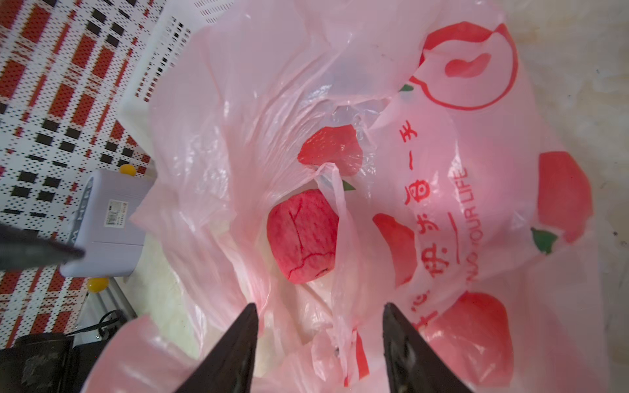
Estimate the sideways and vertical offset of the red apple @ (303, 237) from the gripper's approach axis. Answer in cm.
left 1.0 centimeters / down 2.0 centimeters

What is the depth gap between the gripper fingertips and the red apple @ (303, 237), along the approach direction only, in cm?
8.3 centimeters

